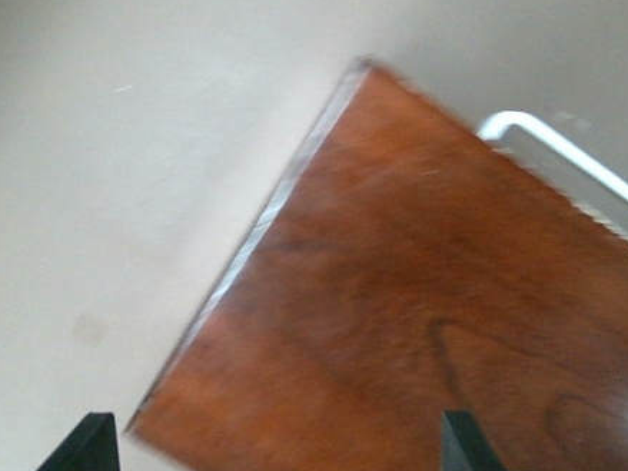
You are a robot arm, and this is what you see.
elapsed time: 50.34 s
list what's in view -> A reddish-brown wood-grain panel or box, a white bar that looks like a handle, a pale surface, and two dark gripper tips.
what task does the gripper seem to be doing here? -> It seems to be moving over or toward a brown wood-grain panel, but the exact task isn't clear.
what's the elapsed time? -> The elapsed time is 50.34 s.
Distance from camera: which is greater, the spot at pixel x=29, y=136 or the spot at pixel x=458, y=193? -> The spot at pixel x=29, y=136, by depth.
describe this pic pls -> A blurry wrist-camera view of a reddish-brown wood-grain panel set at an angle on a pale surface, with a white bent bar by one edge and dark gripper tips at the bottom.
